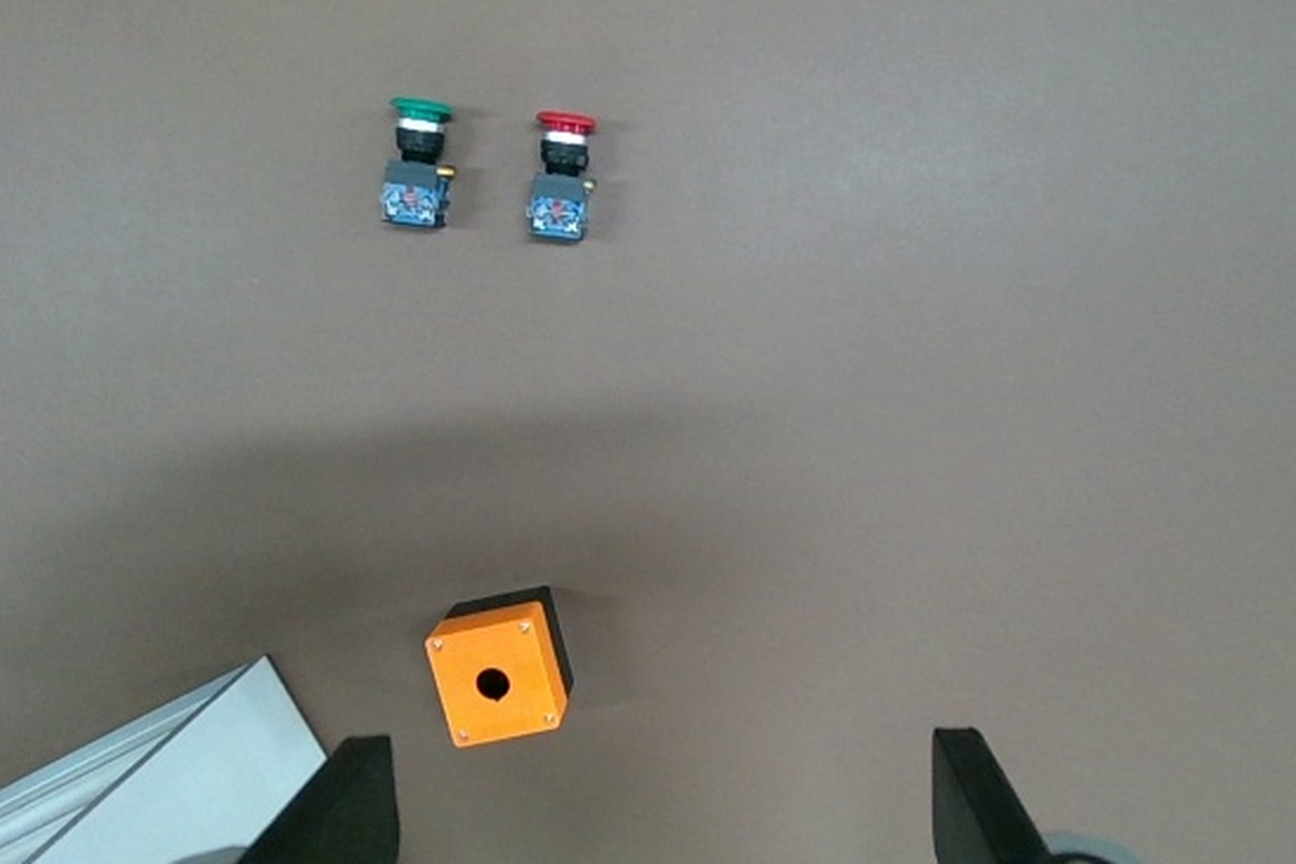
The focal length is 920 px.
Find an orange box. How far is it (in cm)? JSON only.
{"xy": [496, 652], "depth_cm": 58.9}
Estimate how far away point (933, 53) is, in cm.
59.0
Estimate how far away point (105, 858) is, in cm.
44.7
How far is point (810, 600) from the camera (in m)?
0.650
